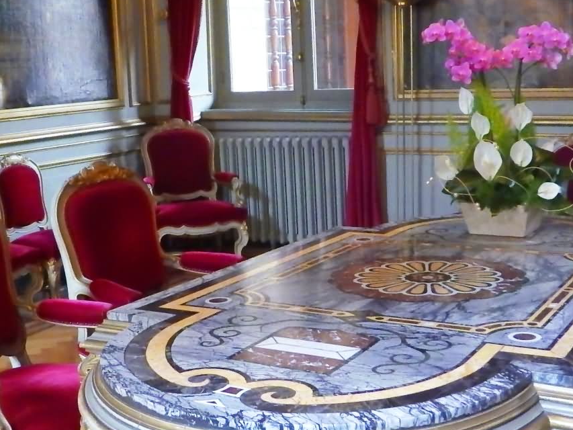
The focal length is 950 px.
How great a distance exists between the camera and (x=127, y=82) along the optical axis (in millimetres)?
6789

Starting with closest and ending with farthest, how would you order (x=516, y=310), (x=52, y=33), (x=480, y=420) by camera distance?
(x=480, y=420) → (x=516, y=310) → (x=52, y=33)

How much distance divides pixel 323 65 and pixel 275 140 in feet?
2.06

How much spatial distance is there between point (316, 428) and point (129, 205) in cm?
199

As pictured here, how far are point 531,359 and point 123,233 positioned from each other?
1.85m

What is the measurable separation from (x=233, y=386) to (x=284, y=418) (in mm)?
188

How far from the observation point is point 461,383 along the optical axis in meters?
1.79

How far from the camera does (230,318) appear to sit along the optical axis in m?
2.29

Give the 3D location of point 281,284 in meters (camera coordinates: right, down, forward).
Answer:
(-0.02, 0.19, 2.62)

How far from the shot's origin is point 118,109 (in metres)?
6.73

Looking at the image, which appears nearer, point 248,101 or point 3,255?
point 3,255

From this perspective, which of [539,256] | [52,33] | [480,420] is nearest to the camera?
[480,420]

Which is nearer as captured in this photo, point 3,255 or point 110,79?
point 3,255

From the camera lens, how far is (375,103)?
6.14 meters

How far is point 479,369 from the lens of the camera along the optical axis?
1871mm

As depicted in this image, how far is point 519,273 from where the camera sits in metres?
2.64

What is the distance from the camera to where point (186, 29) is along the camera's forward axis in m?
6.75

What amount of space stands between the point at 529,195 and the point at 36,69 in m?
3.92

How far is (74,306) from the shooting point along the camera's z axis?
285cm

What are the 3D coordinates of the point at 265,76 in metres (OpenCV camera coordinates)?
(-0.16, -1.04, 7.08)

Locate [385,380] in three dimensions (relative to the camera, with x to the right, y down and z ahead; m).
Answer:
(0.19, 0.32, 1.81)

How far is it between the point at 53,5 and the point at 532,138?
3.98m
